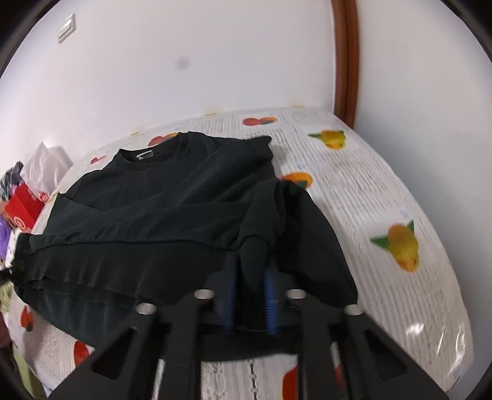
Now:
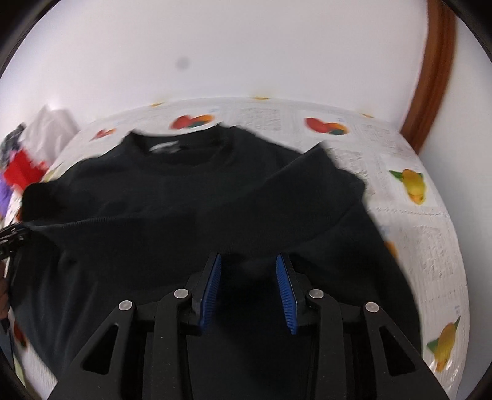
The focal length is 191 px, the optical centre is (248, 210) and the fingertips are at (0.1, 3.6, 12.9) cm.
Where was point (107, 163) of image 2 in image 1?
[105, 171]
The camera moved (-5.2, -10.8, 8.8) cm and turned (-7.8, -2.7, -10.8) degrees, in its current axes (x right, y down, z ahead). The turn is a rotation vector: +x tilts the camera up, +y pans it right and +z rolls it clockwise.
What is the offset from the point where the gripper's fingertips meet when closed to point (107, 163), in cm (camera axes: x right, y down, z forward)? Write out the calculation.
Same point in image 1: (105, 171)
Lens distortion: too large to triangulate
Estimated depth ≈ 22.6 cm
Right of the camera ≈ -21.4 cm
Down from the camera ≈ -7.1 cm
From the fingertips = (right, down, depth) - fingertips = (-21.4, -7.1, 22.6) - (0.1, 3.6, 12.9) = (-21.5, -10.7, 9.7) cm
Between the fingers? no
